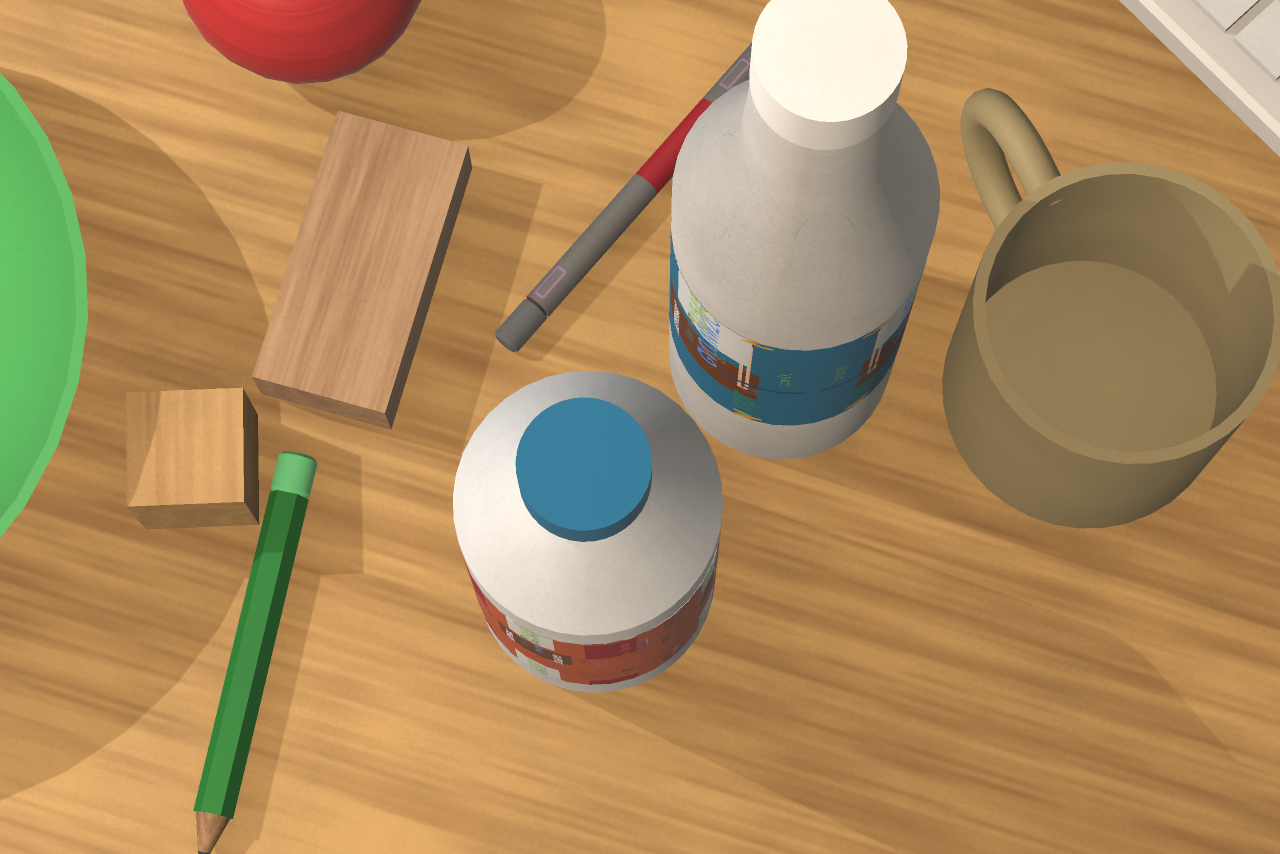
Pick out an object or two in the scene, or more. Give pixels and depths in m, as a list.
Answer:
- pen (611, 221): 0.798 m

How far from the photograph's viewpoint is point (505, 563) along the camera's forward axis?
680 millimetres

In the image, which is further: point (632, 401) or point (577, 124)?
point (577, 124)

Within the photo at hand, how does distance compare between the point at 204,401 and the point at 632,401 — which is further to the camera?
the point at 204,401

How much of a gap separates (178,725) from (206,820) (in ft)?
0.095

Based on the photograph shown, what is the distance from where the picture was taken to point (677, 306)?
2.354 ft

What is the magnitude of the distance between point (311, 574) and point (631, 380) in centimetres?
13.1

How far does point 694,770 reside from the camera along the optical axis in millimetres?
773

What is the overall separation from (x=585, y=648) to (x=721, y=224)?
0.388 ft

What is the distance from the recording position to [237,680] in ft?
2.522

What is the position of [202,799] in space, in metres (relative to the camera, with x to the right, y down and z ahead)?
(-0.112, 0.095, 0.762)

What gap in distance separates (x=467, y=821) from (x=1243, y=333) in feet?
0.771

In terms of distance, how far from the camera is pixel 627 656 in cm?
72.5

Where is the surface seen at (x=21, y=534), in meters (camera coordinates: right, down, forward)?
(-0.164, 0.028, 0.788)

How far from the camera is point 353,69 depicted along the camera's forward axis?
31.04 inches

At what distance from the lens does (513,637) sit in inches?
28.72

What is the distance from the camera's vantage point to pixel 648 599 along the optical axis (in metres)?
0.683

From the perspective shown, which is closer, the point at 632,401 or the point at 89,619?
the point at 632,401
